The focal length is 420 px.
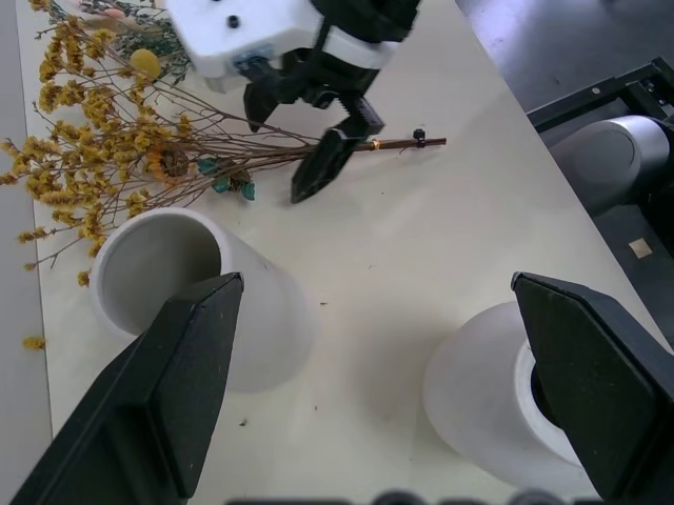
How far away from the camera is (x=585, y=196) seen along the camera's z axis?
0.436m

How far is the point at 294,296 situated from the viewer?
0.908 feet

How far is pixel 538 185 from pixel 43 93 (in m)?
0.341

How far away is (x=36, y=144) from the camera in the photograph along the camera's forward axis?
262 mm

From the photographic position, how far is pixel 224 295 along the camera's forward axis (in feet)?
0.298

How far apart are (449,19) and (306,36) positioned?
0.226 metres

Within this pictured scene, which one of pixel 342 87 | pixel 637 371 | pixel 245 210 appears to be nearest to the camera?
pixel 637 371

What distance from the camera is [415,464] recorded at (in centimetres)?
25.2

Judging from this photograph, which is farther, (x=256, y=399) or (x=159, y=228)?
(x=256, y=399)

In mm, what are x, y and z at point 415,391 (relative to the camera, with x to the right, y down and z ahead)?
(50, 88, 266)

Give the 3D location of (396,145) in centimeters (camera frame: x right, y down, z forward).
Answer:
(4.5, -8.3, 31.6)

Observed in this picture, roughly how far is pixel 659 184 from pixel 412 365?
1.060 ft

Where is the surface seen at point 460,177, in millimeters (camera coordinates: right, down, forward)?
(92, -58, 311)

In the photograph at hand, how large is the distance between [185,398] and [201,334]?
12mm

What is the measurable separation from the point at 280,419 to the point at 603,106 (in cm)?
117.9

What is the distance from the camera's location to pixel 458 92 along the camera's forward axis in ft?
1.094

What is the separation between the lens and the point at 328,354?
0.280 m

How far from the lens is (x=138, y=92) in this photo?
0.346m

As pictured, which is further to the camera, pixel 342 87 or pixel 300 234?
pixel 300 234

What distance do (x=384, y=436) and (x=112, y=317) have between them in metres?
0.178

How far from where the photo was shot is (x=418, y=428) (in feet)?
0.849

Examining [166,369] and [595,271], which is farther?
[595,271]

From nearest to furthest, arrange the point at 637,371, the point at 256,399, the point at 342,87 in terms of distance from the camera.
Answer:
the point at 637,371
the point at 342,87
the point at 256,399
